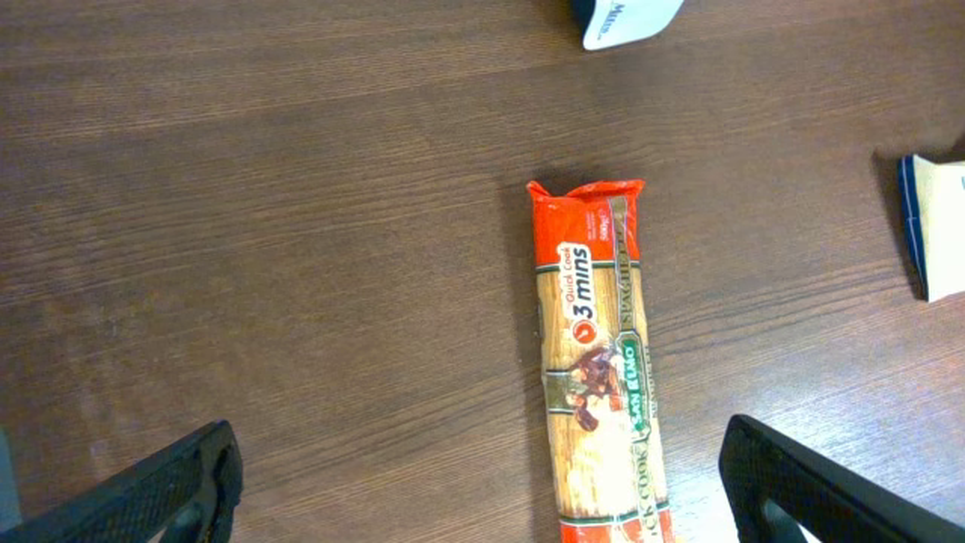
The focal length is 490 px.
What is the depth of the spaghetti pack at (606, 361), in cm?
36.2
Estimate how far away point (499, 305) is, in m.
0.384
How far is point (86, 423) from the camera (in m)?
0.319
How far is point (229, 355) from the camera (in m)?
0.342
